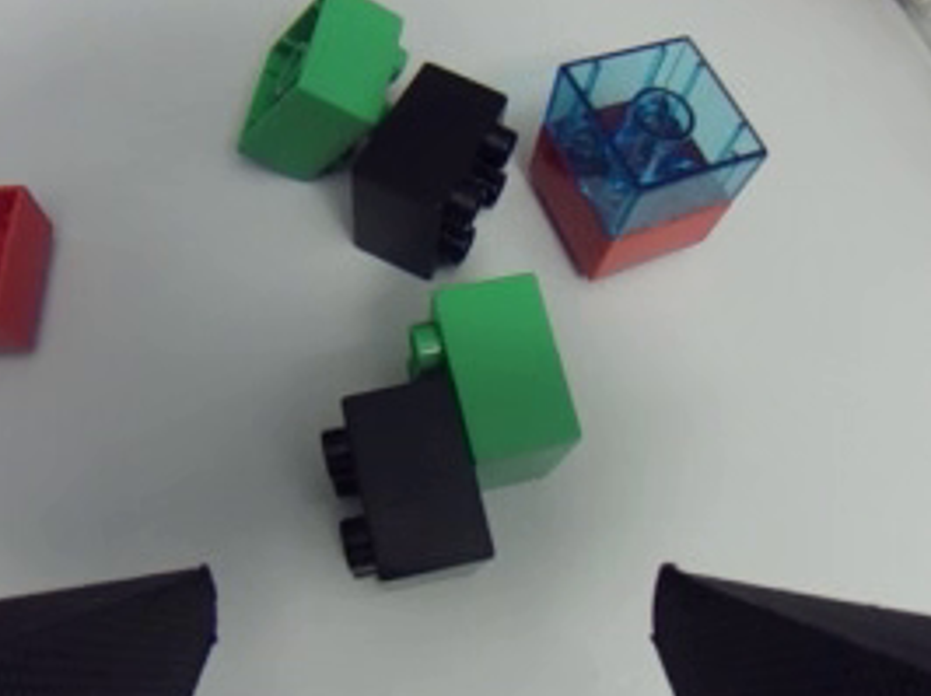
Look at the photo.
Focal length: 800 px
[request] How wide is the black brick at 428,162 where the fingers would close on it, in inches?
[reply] A grasp on the black brick at 428,162 requires a jaw opening of about 1.1 inches.
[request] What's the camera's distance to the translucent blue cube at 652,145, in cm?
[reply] In this image, the depth of the translucent blue cube at 652,145 is roughly 14.4 centimetres.
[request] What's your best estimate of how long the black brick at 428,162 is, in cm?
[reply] The physical length of the black brick at 428,162 comes to roughly 4.2 centimetres.
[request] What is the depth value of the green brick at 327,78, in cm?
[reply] The distance between the lens and the green brick at 327,78 is 15.0 centimetres.
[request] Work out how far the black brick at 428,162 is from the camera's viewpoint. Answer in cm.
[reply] The distance between the lens and the black brick at 428,162 is 14.7 centimetres.
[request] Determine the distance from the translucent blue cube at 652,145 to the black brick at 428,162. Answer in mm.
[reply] The real-world distance between the translucent blue cube at 652,145 and the black brick at 428,162 is approximately 43 millimetres.
